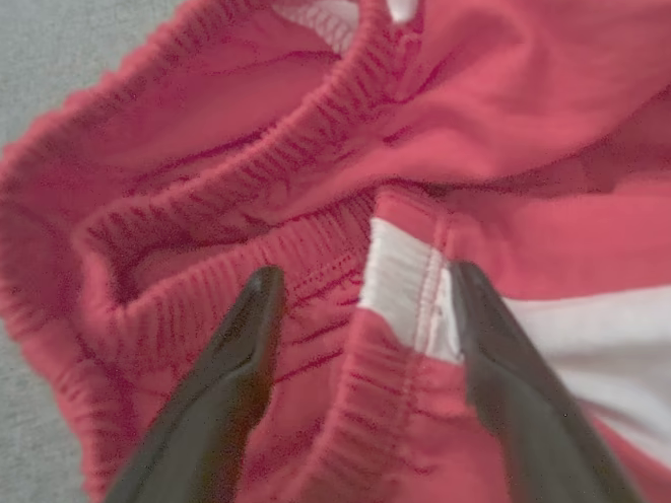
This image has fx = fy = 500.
Is point x=625, y=60 more distant from the camera than 2 inches? Answer yes or no. yes
From point x=239, y=385, how far is point x=331, y=269? about 1.5 inches
What depth would a depth sensor at the camera report for point x=239, y=385? about 3.0 inches
Please verify whether the lens is less than 9 inches from point x=118, y=214. Answer yes or no. yes
For this image, is point x=336, y=6 less than 2.1 inches away from the camera? Answer yes or no. no
Point x=186, y=155 — depth? about 4.3 inches
